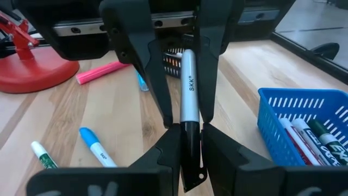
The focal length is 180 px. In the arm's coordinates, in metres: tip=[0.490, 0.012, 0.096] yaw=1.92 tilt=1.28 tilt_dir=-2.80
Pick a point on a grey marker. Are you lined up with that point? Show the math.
Grey marker: at (189, 87)
Going straight down, the gripper lands at: (192, 129)
Error right in the picture: about -0.003 m
Error up in the picture: about 0.015 m
Picture right, in the arm's axes = (cos(yaw), sin(yaw)) = (cos(1.92), sin(1.92)) = (-0.342, 0.940)
Picture up, in the arm's axes = (-sin(yaw), cos(yaw)) = (-0.940, -0.342)
Move = error right * picture right + error up * picture up = -0.003 * (-0.342, 0.940) + 0.015 * (-0.940, -0.342) = (-0.013, -0.008) m
Target = tip + move = (0.490, 0.012) + (-0.013, -0.008) = (0.477, 0.004) m
Distance to move = sqrt((-0.013)^2 + (-0.008)^2) = 0.015 m
Lined up (within 0.02 m)? 0.015 < 0.02, so yes
